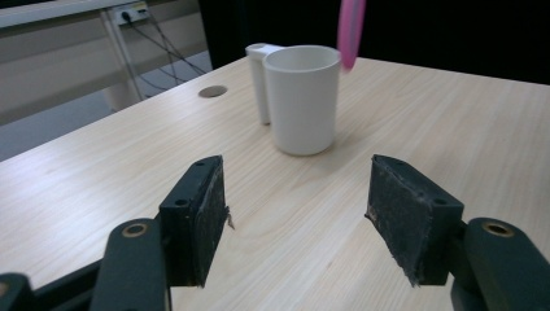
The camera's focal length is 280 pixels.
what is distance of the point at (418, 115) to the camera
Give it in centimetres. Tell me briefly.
Somewhere near 35 cm.
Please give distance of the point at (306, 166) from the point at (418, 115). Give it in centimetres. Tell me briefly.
Around 17 cm, point to point.
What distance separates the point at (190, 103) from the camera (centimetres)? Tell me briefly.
Looks like 44 cm.
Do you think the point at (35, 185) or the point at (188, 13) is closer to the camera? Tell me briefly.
The point at (35, 185), by the look of it.
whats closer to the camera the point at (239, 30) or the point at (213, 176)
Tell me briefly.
Going with the point at (213, 176).
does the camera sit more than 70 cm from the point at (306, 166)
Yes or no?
no
